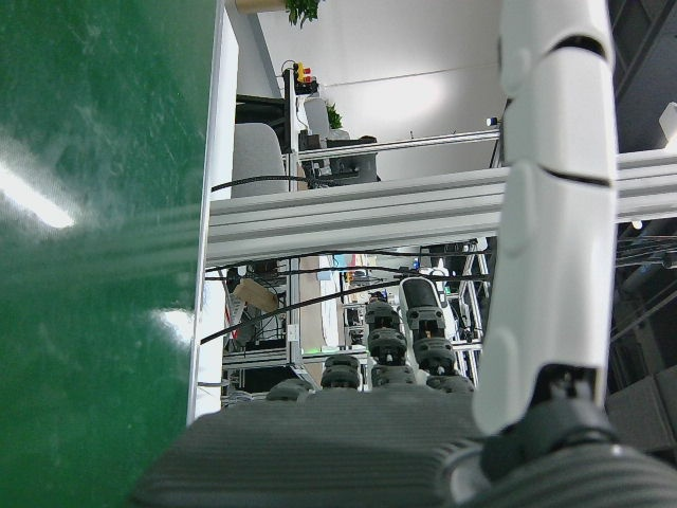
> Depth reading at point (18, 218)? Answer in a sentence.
The distance from the camera to point (18, 218) comes out to 160 mm.
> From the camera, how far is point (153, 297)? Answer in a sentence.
Point (153, 297) sits 254 mm from the camera.
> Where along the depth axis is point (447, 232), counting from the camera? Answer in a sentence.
From where the picture was taken, point (447, 232) is about 469 mm away.
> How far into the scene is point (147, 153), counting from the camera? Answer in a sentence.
Along the camera's viewing axis, point (147, 153) is 263 mm out.
